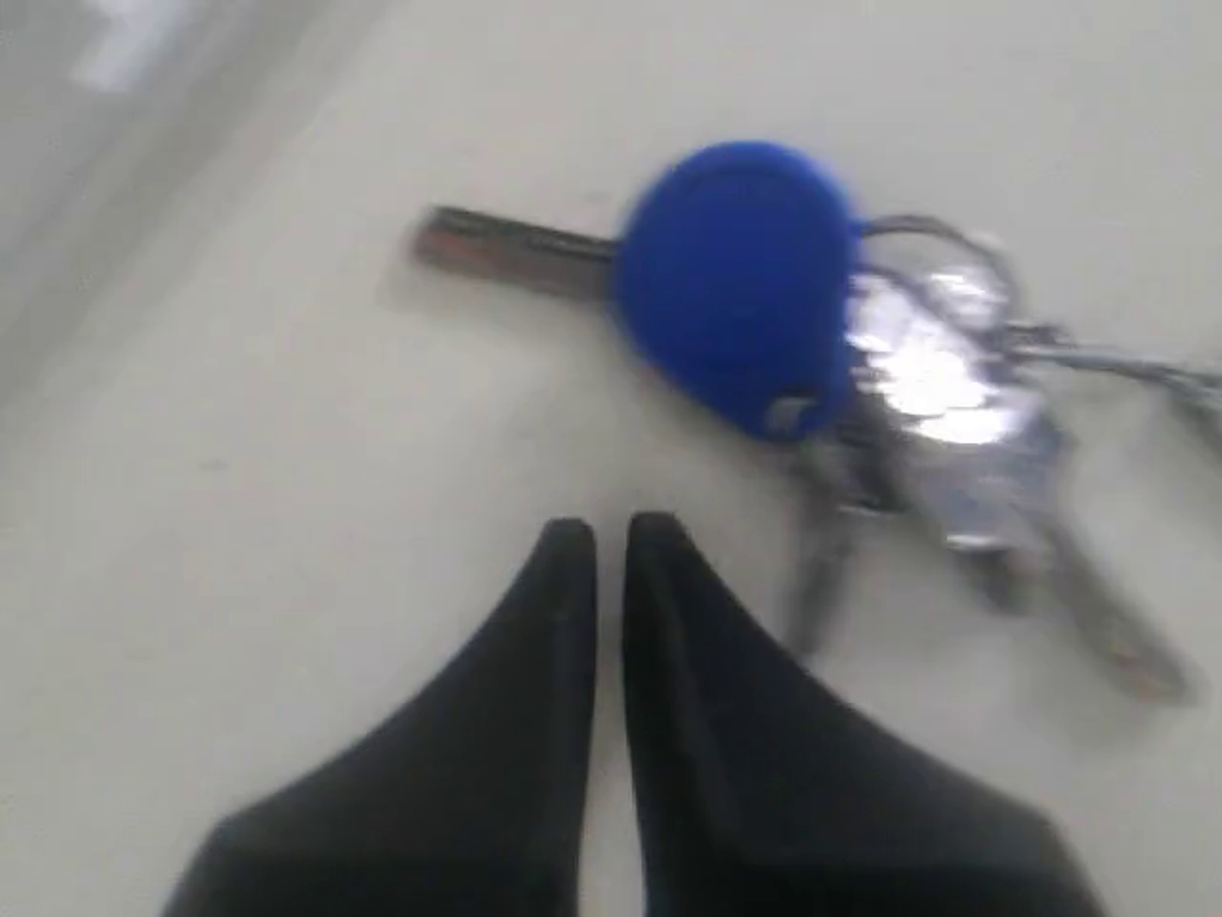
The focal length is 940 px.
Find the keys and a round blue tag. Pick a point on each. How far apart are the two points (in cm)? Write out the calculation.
Keys: at (936, 411), depth ≈ 12.0 cm
Round blue tag: at (736, 289), depth ≈ 12.1 cm
Gap in the image plane ≈ 3.0 cm
Depth gap = 12.1 − 12.0 = 0.1 cm
Total distance = √(gap in the image plane² + depth gap²) = √(3.0² + 0.1²) = 3.0 cm
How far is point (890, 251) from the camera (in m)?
0.126
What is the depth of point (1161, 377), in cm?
11.9
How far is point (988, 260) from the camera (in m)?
0.123
